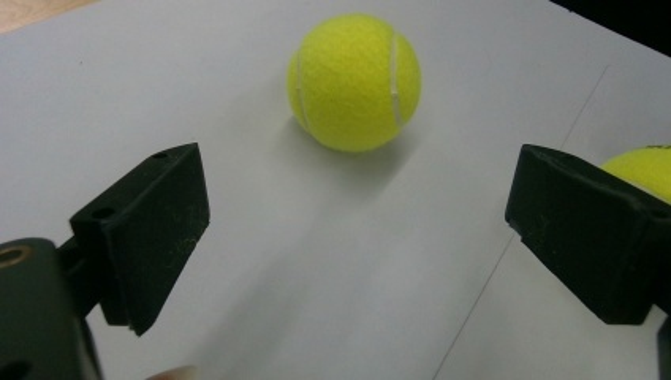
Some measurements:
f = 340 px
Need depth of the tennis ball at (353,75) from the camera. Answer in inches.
5.7
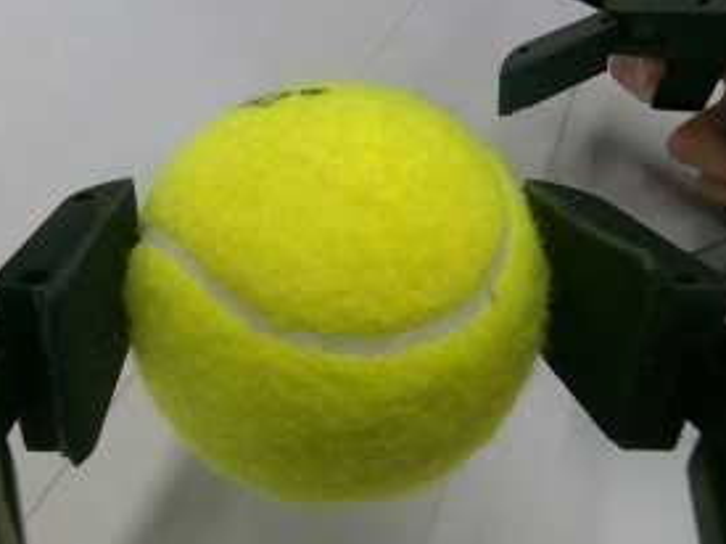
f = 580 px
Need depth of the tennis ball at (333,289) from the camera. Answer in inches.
2.4
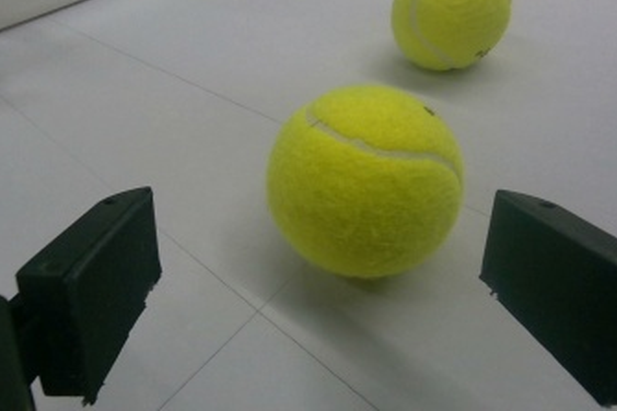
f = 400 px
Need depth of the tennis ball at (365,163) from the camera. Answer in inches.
4.4
